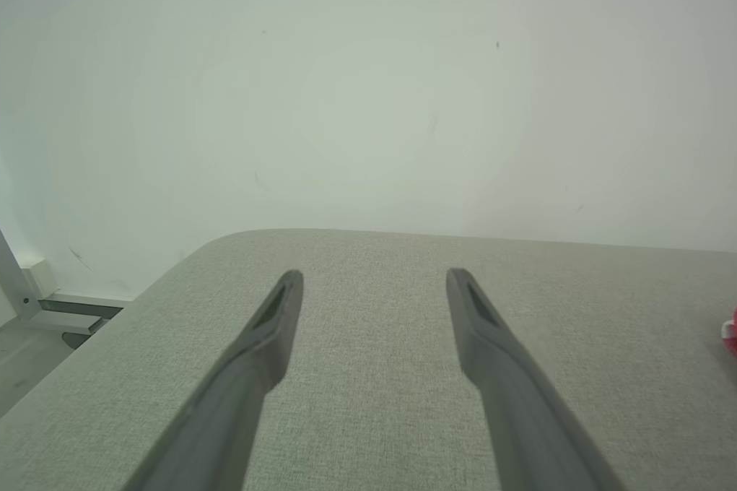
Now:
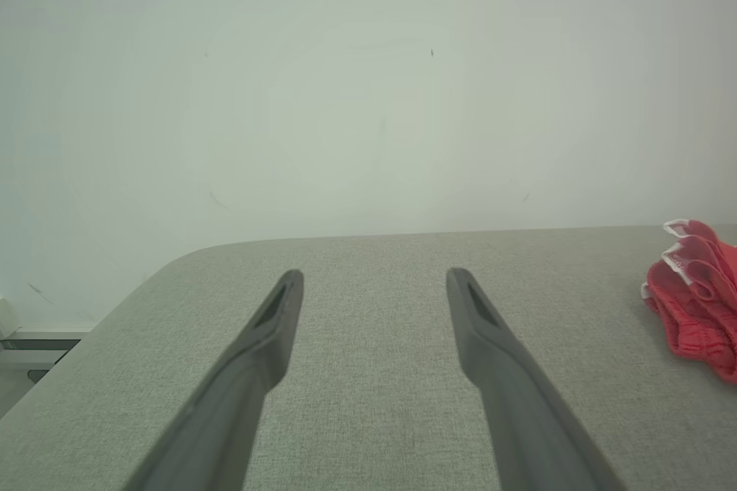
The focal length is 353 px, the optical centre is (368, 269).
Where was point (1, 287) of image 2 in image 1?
[44, 248]
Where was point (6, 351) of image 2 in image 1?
[44, 311]
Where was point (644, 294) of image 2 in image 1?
[726, 333]
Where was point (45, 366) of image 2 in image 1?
[80, 330]
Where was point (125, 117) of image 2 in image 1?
[175, 91]
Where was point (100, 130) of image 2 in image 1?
[150, 102]
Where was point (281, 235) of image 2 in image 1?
[319, 223]
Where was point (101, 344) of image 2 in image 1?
[136, 322]
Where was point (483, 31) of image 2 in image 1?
[558, 24]
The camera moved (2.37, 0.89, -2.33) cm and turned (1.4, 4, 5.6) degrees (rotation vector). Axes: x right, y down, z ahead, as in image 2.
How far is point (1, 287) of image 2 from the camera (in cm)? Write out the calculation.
Same point in image 1: (44, 248)
Lens distortion: too large to triangulate
Depth by eye ≈ 79.6 cm
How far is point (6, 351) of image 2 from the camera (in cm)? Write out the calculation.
Same point in image 1: (44, 311)
Lens distortion: too large to triangulate
Depth by eye ≈ 80.0 cm
